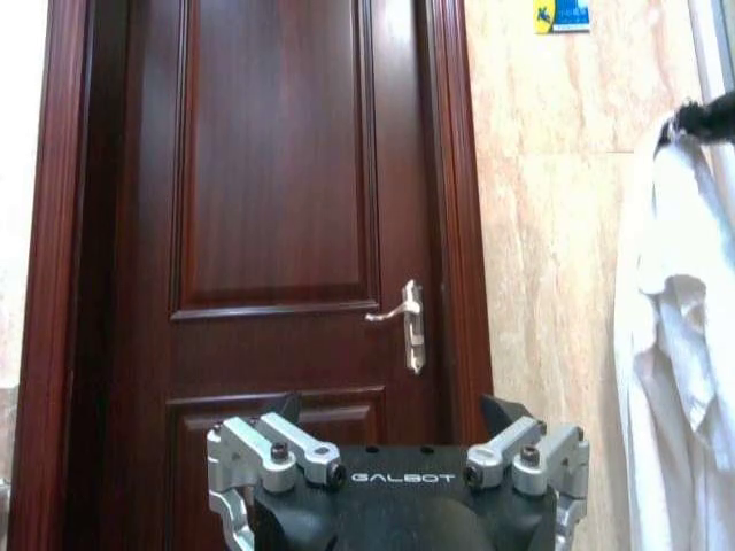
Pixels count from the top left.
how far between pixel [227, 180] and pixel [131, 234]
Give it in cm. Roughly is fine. It comes to 22 cm.
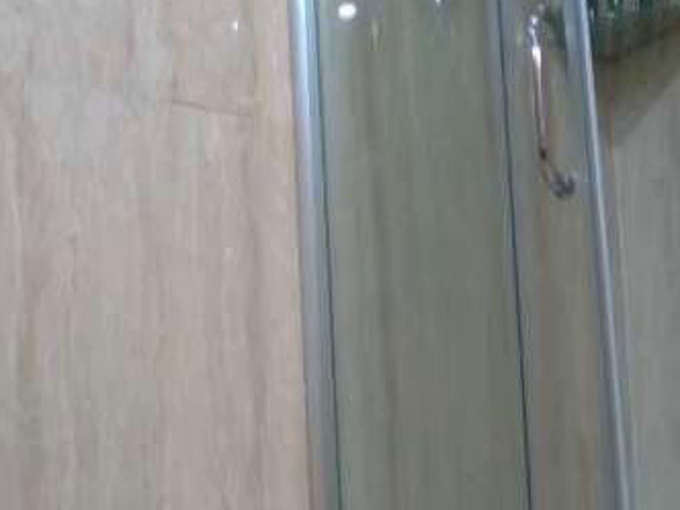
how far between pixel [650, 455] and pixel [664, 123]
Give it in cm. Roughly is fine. It comes to 54 cm.
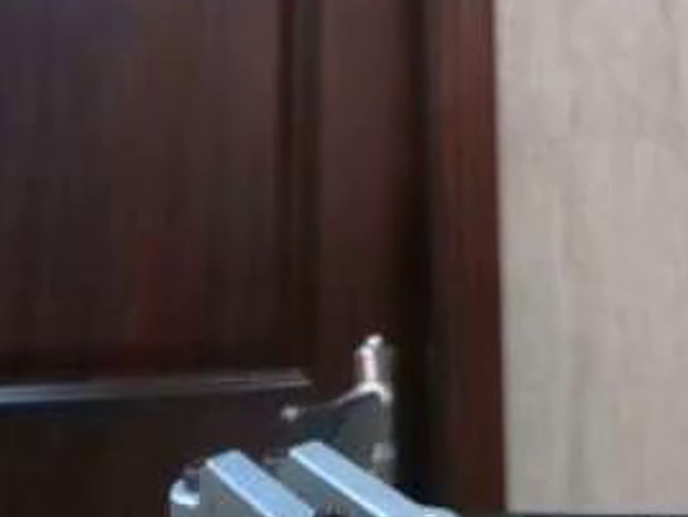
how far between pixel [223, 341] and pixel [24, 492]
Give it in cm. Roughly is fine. It comes to 22 cm.
